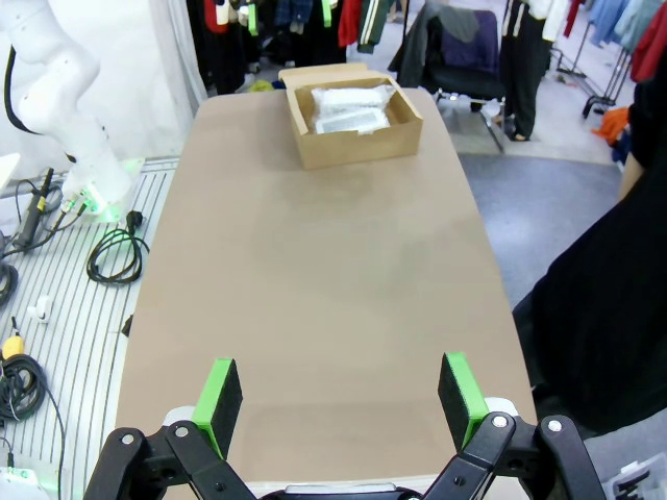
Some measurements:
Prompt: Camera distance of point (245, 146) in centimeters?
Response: 78.0 cm

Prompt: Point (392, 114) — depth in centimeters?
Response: 83.4 cm

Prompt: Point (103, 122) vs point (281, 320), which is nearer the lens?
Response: Point (281, 320)

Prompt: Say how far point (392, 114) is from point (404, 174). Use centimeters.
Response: 20.1 cm

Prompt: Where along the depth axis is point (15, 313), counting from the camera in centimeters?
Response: 67.7 cm

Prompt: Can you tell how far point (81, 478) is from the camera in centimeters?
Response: 49.1 cm

